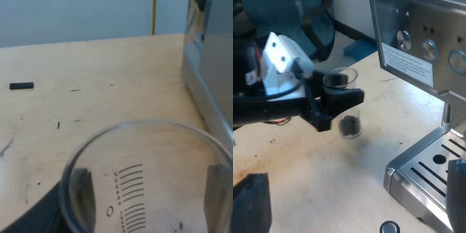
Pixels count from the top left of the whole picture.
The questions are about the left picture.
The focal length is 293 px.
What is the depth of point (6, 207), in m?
0.27
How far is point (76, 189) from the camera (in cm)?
9.9
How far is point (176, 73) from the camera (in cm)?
42.6
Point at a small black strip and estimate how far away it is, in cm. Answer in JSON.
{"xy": [22, 86], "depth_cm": 40.4}
